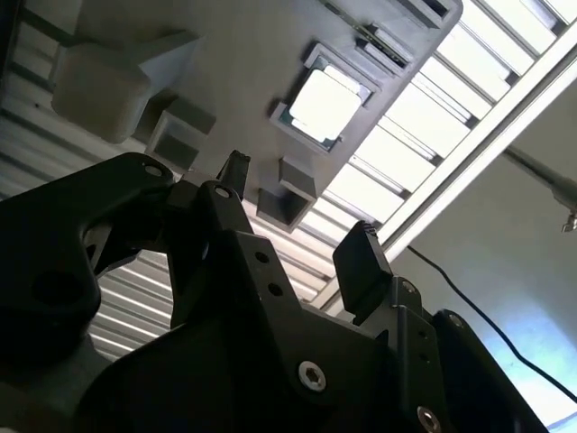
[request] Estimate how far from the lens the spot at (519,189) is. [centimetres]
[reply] Its depth is about 125.4 cm.
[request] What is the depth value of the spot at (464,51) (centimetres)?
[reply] About 26.0 cm from the camera.
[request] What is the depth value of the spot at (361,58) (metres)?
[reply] Approximately 0.254 m.
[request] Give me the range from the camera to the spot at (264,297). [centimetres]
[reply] 7.4 cm or so.
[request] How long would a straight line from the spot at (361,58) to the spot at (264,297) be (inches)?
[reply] Roughly 9.0 in in a straight line.
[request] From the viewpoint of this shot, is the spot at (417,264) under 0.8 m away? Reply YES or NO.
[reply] NO.
